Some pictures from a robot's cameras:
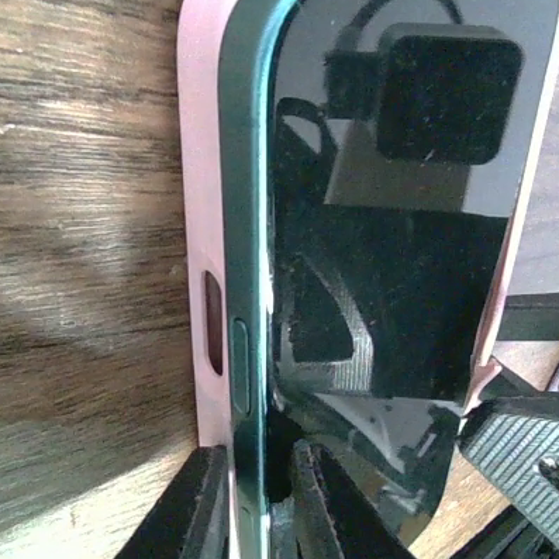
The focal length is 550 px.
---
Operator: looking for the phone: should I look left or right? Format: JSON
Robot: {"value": "right"}
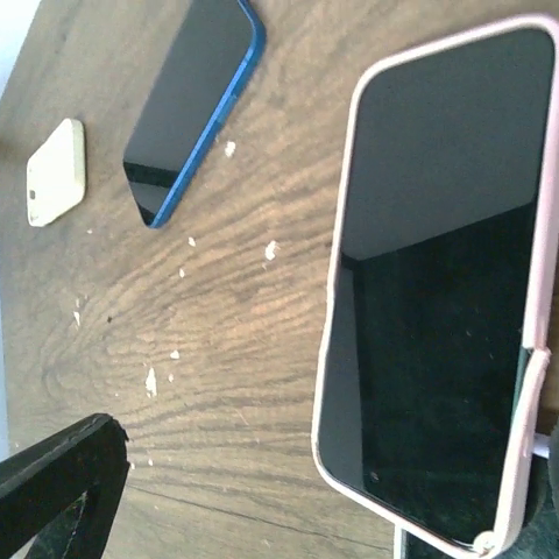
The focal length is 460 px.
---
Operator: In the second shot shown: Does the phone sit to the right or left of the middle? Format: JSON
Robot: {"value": "right"}
